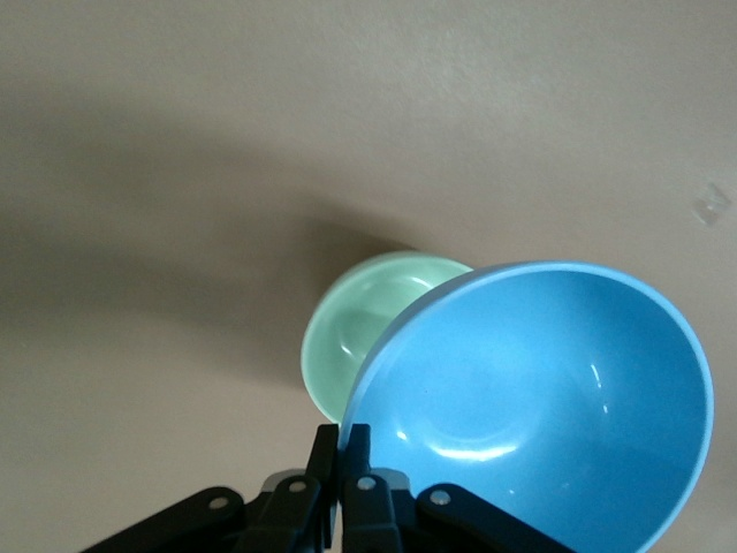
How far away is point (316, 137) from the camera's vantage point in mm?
271

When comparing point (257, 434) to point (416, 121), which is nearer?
point (416, 121)

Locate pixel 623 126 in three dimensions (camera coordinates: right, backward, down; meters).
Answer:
(0.169, -0.297, -0.104)

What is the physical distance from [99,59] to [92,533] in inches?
14.16

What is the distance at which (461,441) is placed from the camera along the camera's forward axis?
0.19 m

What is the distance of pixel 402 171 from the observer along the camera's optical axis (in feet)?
0.94

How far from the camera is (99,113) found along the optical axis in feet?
0.81

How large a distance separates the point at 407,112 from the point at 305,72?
0.211 feet

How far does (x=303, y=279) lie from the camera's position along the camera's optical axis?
30.5 cm

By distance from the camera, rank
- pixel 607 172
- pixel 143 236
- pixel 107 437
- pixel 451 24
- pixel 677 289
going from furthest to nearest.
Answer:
1. pixel 677 289
2. pixel 107 437
3. pixel 607 172
4. pixel 143 236
5. pixel 451 24

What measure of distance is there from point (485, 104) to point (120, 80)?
21.2 cm

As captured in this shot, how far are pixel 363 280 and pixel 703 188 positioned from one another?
0.26m

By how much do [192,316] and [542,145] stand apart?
0.26 metres

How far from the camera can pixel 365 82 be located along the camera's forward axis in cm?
26.3

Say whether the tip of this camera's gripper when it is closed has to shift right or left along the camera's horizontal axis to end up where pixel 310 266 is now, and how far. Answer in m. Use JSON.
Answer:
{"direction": "left", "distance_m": 0.031}

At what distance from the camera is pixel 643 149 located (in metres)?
0.31

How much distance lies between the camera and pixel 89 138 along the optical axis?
0.25 metres

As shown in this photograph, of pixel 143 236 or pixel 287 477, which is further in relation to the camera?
pixel 143 236

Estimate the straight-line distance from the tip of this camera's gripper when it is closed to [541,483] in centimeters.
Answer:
8.5

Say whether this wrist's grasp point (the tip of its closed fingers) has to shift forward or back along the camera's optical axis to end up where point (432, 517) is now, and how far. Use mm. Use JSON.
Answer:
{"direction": "back", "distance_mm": 60}

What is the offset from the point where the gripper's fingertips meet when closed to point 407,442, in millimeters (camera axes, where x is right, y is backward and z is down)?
(25, -19, 4)

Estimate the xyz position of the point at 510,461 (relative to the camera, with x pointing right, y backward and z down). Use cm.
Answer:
(5.9, -18.8, 7.6)

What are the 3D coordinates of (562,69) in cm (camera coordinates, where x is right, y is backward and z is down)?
(11.9, -27.7, -13.2)

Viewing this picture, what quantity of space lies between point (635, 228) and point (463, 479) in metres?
0.24

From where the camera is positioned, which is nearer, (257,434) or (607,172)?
(607,172)

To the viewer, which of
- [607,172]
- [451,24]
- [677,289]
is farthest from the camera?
[677,289]

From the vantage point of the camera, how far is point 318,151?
10.78 inches
